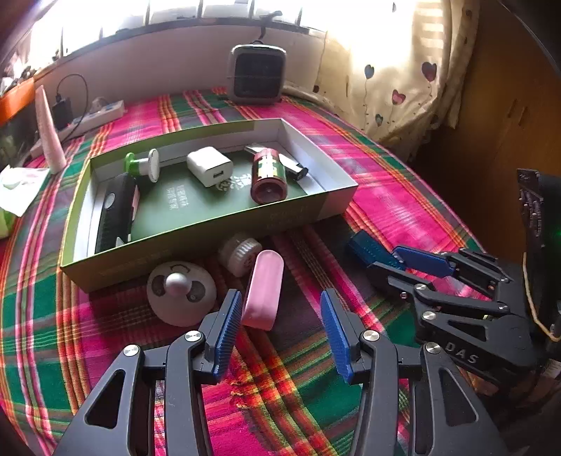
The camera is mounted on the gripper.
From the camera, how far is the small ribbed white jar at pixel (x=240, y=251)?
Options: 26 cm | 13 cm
13 cm
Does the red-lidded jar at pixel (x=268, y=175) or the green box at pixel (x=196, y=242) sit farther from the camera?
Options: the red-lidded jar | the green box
the red-lidded jar
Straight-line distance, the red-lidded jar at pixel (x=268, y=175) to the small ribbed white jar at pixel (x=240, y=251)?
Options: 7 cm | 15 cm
7 cm
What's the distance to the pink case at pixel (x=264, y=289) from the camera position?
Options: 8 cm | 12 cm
12 cm
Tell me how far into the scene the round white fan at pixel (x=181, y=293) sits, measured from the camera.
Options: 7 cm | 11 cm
11 cm
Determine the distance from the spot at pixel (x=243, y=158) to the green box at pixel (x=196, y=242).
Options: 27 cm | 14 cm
14 cm
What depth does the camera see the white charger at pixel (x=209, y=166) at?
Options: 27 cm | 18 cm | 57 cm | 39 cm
18 cm
